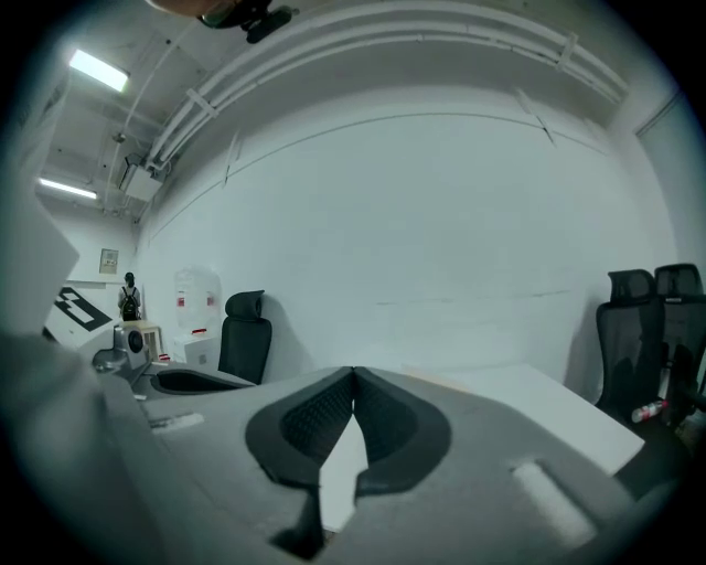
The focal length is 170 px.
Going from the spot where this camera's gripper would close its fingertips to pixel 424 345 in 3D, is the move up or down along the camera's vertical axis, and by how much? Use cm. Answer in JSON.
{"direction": "down", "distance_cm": 21.8}

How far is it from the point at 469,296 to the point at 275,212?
1.104 metres

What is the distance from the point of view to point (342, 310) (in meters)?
0.751

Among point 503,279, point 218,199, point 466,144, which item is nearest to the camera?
point 503,279

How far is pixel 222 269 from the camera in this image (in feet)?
3.293

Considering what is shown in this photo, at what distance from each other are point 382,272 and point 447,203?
437mm

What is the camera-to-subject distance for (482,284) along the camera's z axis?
60.1cm

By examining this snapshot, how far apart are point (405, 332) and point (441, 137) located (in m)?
1.034

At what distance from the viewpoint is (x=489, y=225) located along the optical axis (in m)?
0.602

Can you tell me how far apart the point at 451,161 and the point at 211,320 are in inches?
68.49

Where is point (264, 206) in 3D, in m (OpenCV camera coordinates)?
(-0.575, -0.477, 0.929)

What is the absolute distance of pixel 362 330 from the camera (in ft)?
2.367

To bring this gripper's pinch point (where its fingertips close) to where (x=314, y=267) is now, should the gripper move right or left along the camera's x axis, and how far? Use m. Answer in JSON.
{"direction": "left", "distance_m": 0.188}

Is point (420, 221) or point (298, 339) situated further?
point (298, 339)

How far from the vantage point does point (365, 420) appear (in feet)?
0.300

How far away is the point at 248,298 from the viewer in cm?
74.6

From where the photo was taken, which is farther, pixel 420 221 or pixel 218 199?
pixel 218 199

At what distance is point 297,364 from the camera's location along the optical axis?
797 millimetres

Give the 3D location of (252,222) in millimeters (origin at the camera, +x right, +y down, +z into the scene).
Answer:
(-667, -387, 948)

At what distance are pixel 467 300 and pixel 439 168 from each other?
641 millimetres

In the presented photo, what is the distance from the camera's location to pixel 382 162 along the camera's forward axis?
74.9 centimetres

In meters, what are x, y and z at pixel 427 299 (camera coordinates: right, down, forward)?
(0.303, 0.074, 0.660)

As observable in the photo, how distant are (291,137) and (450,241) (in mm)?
1258

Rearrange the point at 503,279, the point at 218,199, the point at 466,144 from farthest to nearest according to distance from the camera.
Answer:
1. the point at 218,199
2. the point at 466,144
3. the point at 503,279

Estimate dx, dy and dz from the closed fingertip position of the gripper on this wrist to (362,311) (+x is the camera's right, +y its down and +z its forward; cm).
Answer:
(4.1, 8.0, 62.2)

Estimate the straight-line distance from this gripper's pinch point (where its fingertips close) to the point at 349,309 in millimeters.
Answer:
642

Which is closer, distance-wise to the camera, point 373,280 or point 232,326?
point 373,280
